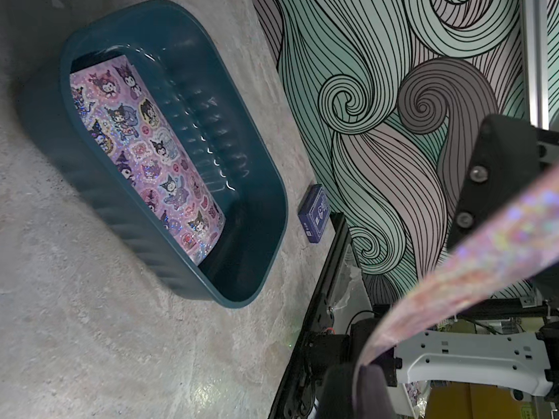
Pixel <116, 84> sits 0.309 m from the camera.
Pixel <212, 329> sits 0.393 m from the camera.
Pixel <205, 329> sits 0.384 m from the camera.
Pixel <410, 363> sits 0.439 m from the camera.
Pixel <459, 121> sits 0.568 m from the camera.
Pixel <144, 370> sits 0.325 m from the camera.
